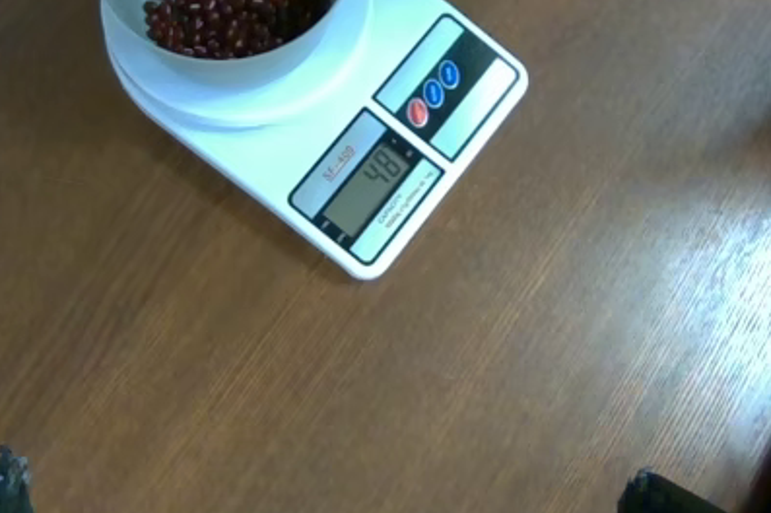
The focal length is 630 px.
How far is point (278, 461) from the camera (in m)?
0.319
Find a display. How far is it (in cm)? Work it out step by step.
Position in the image: (385, 168)
Endpoints: (337, 224), (396, 154)
Size in pixels = sqrt((396 - 337)^2 + (224 - 154)^2) = 92 px
Actual size: about 4.9 cm
Distance from the camera = focal length * actual size / size in pixels = 630 * 4.9 / 92 = 33.6 cm
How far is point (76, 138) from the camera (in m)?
0.354
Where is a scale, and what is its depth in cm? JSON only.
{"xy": [346, 142], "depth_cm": 33.3}
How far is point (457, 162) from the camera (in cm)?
33.9
